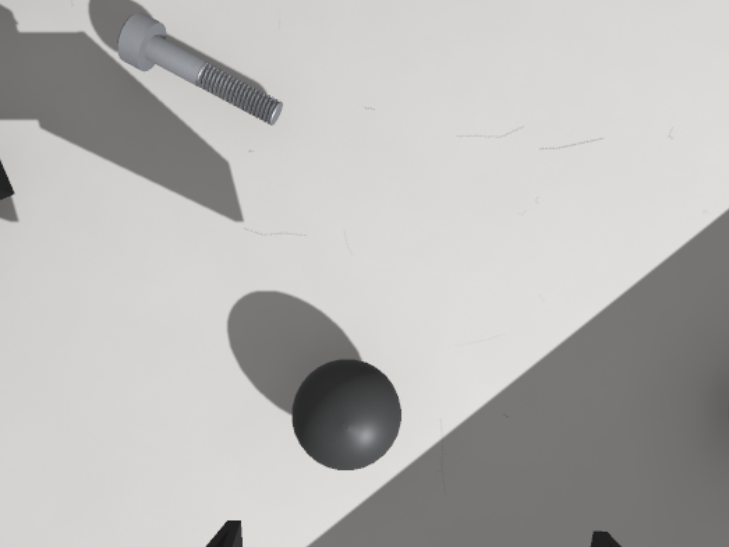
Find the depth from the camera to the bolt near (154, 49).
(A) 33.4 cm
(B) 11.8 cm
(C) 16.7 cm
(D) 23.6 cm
(D)
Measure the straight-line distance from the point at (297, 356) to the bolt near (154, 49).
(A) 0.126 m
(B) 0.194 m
(A)
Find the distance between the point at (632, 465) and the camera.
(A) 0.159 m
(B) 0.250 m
(B)
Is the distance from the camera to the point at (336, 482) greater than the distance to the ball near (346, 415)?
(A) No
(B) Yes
(B)
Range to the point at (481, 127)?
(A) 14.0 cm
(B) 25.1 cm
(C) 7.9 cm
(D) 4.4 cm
(B)
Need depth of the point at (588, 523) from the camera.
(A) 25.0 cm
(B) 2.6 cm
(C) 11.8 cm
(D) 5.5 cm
(A)
